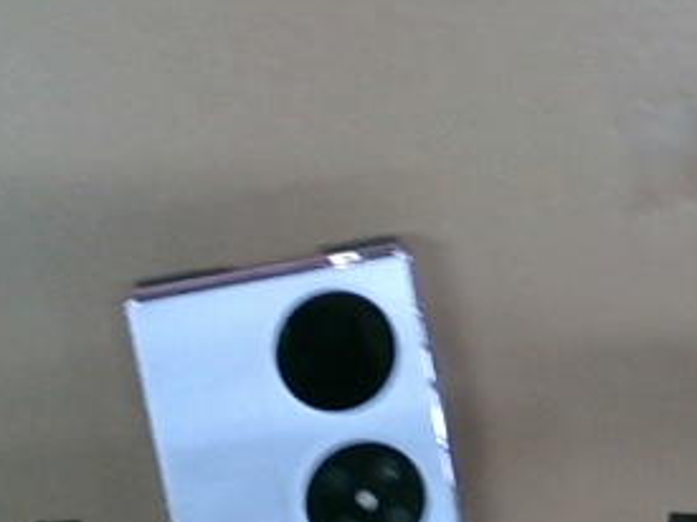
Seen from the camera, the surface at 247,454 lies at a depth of 0.263 m.
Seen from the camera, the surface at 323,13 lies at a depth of 0.256 m.
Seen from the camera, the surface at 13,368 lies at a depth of 0.280 m.
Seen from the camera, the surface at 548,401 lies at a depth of 0.269 m.
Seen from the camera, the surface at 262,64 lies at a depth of 0.260 m.
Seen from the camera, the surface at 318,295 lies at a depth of 0.255 m.
